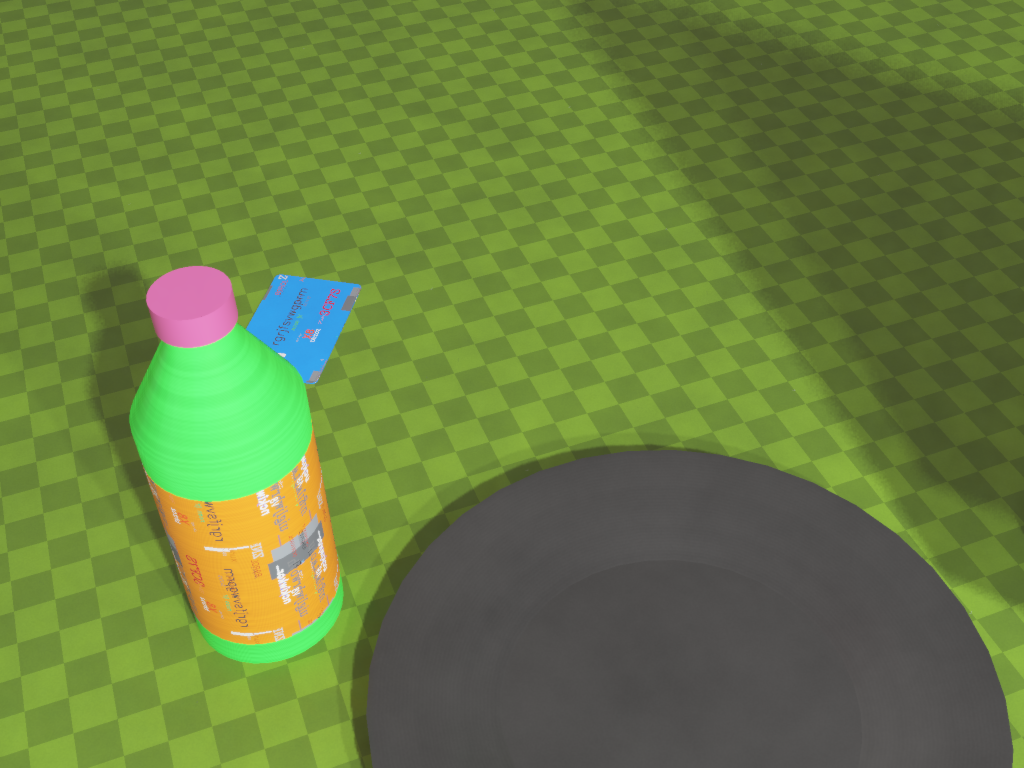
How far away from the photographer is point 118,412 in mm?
647

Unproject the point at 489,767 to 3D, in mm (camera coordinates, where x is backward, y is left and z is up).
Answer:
(-489, 9, -155)

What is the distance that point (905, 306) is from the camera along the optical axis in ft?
2.294

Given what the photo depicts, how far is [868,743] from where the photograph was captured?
1.629 feet

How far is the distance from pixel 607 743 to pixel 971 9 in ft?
2.340

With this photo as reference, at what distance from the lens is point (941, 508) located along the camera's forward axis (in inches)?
23.27

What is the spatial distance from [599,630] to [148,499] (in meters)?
0.236

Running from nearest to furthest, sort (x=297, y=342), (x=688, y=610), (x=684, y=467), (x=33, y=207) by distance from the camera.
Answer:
1. (x=688, y=610)
2. (x=684, y=467)
3. (x=297, y=342)
4. (x=33, y=207)

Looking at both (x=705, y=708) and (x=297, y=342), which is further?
(x=297, y=342)

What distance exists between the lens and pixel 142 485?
610 mm

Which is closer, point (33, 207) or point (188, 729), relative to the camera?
point (188, 729)

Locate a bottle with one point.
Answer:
[235, 474]

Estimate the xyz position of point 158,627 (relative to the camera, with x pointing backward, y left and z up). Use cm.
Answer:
(-54.8, 16.1, -11.1)

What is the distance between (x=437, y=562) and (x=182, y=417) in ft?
0.510

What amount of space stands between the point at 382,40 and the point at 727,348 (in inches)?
16.46

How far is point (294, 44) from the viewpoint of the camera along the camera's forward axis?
0.930 meters

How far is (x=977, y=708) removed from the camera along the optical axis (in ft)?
1.617

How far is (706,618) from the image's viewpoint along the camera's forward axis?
21.36 inches
